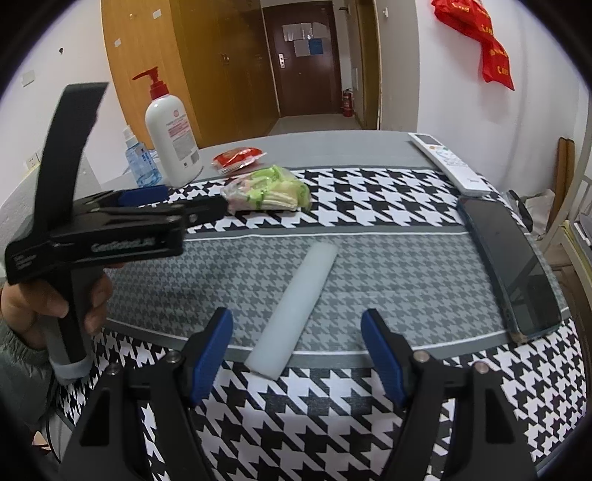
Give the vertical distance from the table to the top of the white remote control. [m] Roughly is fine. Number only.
0.02
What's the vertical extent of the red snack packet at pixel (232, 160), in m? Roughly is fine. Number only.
0.03
